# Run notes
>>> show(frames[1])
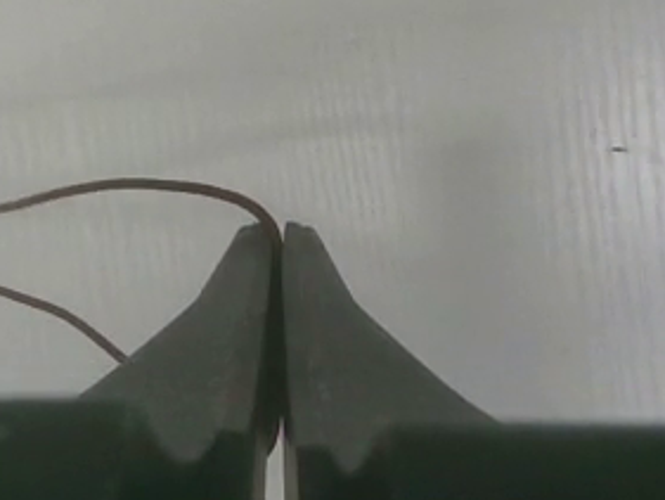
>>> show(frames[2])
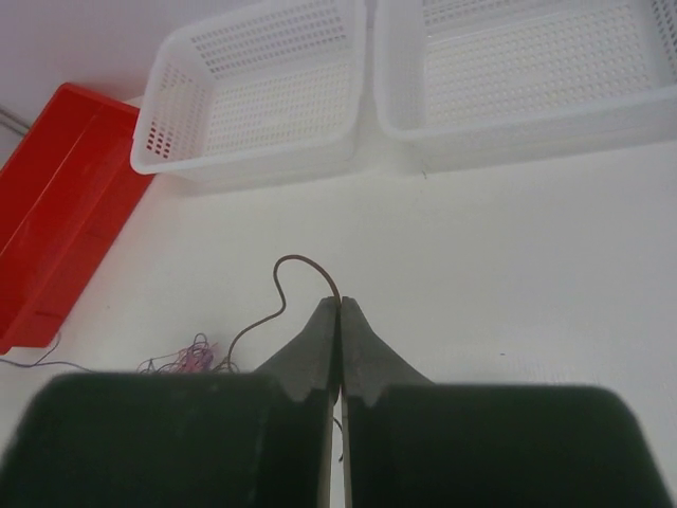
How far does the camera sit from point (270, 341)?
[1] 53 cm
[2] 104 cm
1
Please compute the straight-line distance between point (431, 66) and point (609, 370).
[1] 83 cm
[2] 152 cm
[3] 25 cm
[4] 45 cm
4
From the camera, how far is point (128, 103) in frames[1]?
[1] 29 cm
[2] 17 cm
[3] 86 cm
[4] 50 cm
1
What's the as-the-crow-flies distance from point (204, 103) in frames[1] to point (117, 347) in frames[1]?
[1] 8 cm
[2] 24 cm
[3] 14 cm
1
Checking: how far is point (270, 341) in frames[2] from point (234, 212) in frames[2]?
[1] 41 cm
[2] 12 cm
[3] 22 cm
3
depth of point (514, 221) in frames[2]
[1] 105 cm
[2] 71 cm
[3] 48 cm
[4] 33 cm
3
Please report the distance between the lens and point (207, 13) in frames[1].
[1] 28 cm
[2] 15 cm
1
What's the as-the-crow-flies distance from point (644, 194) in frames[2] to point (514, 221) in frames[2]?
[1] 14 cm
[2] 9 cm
1
